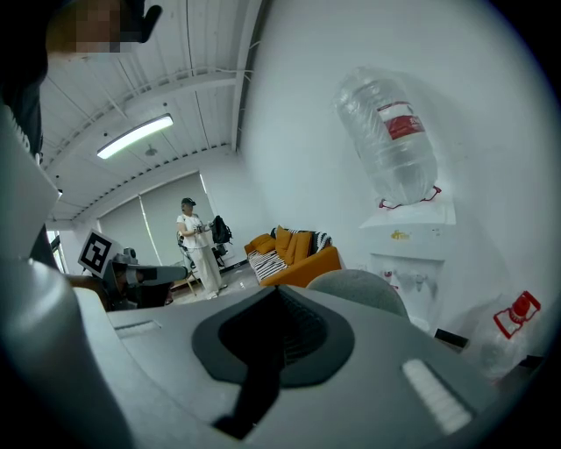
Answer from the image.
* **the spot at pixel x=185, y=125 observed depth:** 6 feet
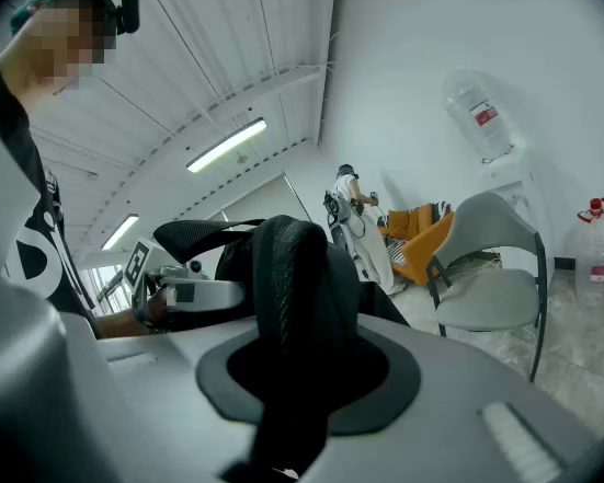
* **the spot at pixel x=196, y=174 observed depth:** 8 feet
